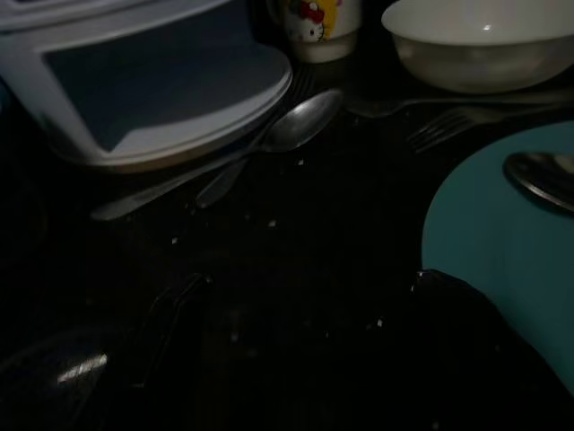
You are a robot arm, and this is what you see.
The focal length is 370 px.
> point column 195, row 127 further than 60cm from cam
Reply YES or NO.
NO
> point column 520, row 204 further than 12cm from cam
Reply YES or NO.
YES
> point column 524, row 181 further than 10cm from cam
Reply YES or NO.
YES
